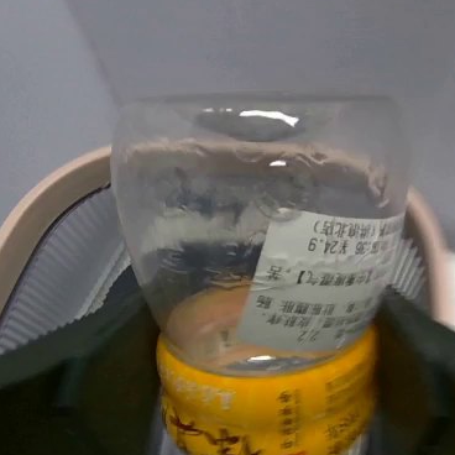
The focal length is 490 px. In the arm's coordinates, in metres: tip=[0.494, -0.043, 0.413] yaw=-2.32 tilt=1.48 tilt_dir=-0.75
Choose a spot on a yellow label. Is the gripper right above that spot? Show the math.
Yellow label: at (261, 416)
Spot straight below the gripper: (268, 285)
Gap right in the picture: about 0.001 m
Gap up in the picture: about -0.045 m
Picture right, in the arm's axes = (cos(yaw), sin(yaw)) = (cos(-2.32), sin(-2.32)) = (-0.681, -0.732)
Picture up, in the arm's axes = (-sin(yaw), cos(yaw)) = (0.732, -0.681)
Move = gap right * picture right + gap up * picture up = 0.001 * (-0.681, -0.732) + (-0.045) * (0.732, -0.681) = (-0.034, 0.030) m
New position = tip + move = (0.494, -0.043) + (-0.034, 0.030) = (0.460, -0.013) m
Length of the move = sqrt((-0.034)^2 + 0.030^2) = 0.045 m
Lined up (within 0.02 m)? 0.045 >= 0.02, so no
